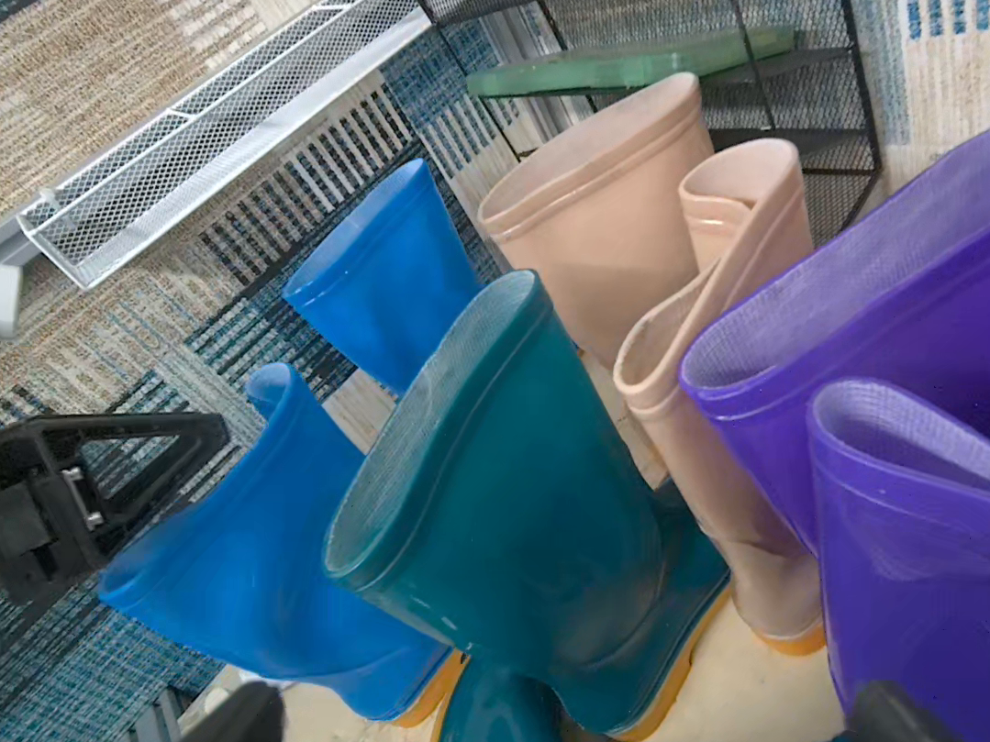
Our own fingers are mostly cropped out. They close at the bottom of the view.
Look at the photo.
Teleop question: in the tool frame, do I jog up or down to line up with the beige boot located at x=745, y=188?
Move the gripper up.

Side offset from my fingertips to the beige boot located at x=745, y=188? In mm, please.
It comes to 83 millimetres right.

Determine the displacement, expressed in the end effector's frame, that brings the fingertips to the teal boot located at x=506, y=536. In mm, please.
Move 31 millimetres left, 110 millimetres down and 170 millimetres forward.

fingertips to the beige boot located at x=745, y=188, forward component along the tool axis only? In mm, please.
That'd be 240 millimetres.

